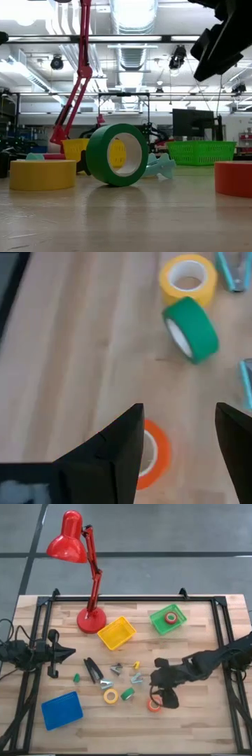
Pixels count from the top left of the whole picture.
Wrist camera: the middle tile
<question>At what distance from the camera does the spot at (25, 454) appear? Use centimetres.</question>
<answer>Roughly 25.4 centimetres from the viewpoint.</answer>
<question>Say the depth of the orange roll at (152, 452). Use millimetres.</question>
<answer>I'd say 208 millimetres.</answer>
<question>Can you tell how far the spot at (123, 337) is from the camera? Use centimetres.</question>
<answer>Approximately 26.5 centimetres.</answer>
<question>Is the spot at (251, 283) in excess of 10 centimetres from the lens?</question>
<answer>Yes.</answer>
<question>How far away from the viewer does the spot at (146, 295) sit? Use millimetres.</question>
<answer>275 millimetres from the camera.</answer>
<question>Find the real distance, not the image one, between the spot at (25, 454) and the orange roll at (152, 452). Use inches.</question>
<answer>Around 5.3 inches.</answer>
